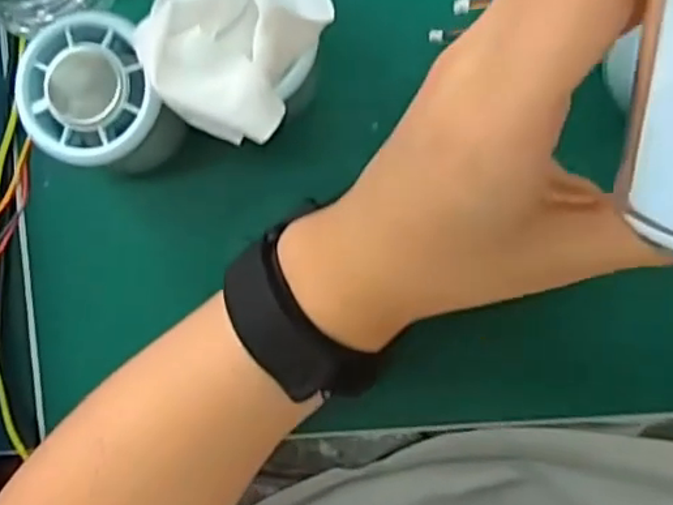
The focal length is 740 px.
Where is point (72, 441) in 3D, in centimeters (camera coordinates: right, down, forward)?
(-10.4, 7.4, 27.9)

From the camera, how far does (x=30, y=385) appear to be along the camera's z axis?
1.073 ft

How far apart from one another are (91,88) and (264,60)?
0.07 m

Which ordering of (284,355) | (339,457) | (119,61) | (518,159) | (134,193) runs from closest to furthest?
(518,159) < (284,355) < (119,61) < (134,193) < (339,457)

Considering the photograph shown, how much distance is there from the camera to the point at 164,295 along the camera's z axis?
13.17 inches

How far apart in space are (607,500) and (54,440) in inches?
11.30

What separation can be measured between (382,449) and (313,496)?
1.95 inches

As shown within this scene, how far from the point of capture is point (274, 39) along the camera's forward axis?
9.60 inches

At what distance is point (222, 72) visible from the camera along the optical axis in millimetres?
249

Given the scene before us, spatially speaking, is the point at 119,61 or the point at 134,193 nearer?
the point at 119,61

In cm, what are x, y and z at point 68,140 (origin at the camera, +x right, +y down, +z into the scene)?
(-10.2, -4.3, 27.1)

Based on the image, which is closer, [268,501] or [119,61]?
[119,61]

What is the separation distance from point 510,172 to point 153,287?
0.20m

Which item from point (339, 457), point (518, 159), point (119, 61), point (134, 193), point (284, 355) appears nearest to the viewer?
point (518, 159)

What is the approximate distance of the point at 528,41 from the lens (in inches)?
6.47

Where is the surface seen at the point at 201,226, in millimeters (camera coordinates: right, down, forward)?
(-62, -12, 331)

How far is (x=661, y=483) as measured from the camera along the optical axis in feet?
1.39

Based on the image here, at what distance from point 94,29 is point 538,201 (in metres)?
0.18

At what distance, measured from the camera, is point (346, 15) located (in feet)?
1.12

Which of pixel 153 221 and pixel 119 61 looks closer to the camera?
pixel 119 61

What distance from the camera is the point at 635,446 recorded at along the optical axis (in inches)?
17.09

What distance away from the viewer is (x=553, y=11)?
160 millimetres

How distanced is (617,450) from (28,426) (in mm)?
315
